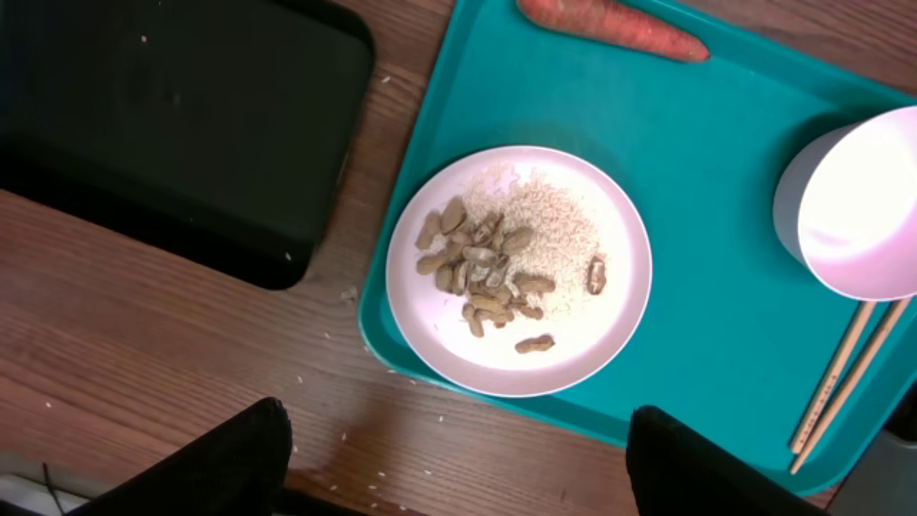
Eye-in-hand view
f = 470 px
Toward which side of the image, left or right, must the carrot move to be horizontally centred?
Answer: left
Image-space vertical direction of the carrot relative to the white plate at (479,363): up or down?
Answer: up
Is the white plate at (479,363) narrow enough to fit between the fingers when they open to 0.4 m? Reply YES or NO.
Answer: YES
